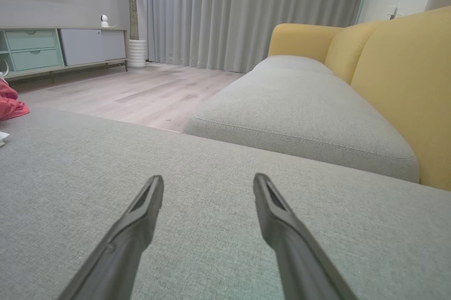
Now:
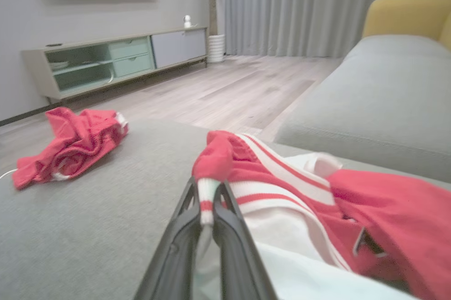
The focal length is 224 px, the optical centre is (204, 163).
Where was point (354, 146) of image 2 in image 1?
[246, 137]
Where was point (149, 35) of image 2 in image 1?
[57, 28]
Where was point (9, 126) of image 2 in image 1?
out of view
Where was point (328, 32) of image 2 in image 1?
[241, 50]
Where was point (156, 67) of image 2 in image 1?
[66, 65]
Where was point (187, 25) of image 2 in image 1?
[104, 24]
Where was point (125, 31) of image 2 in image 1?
[28, 20]
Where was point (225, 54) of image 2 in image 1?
[148, 60]
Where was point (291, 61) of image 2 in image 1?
[210, 73]
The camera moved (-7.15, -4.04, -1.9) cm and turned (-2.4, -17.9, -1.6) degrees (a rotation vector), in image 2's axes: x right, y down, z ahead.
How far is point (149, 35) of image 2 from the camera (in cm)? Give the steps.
Match in image 1: (57, 28)
Lens distortion: small
With the camera's turn undone = (57, 28) rotated by (2.4, 17.9, 1.6) degrees = (143, 31)
Parallax in x = 143 - 149 = -6 px, too small to triangulate
Depth by eye ~ 218.6 cm
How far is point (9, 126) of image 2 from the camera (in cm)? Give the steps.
Match in image 1: out of view, so can't triangulate
Depth by eye ~ 172.3 cm
